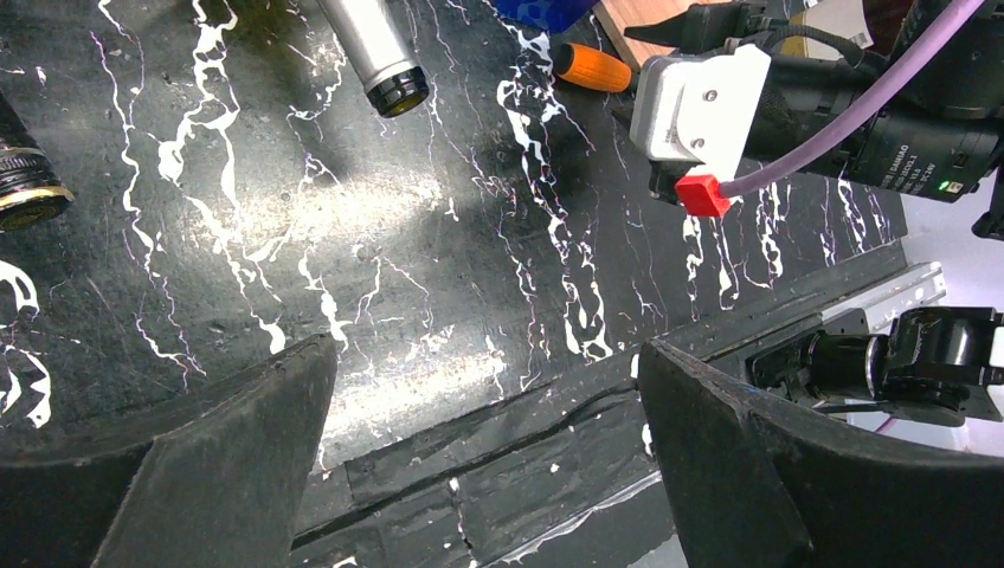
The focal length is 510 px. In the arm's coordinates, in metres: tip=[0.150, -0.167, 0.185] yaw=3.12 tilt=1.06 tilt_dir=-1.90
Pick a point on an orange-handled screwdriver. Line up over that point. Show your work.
Orange-handled screwdriver: at (587, 68)
Going straight down, the gripper lands at: (348, 346)
Gap right in the image ≈ 0.158 m
Gap up in the image ≈ 0.201 m
Image right, in the arm's axes = (cos(yaw), sin(yaw)) = (cos(3.12), sin(3.12)) = (-1.000, 0.022)
Image up, in the arm's axes = (-sin(yaw), cos(yaw)) = (-0.022, -1.000)
Move = gap right × image right + gap up × image up = 0.158 × (-1.000, 0.022) + 0.201 × (-0.022, -1.000) = (-0.162, -0.198) m
New position = tip + move = (0.150, -0.167) + (-0.162, -0.198) = (-0.012, -0.365) m
Length of the move = √((-0.162)² + (-0.198)²) = 0.256 m
Already lined up (within 0.02 m)? 0.256 ≥ 0.02, so no
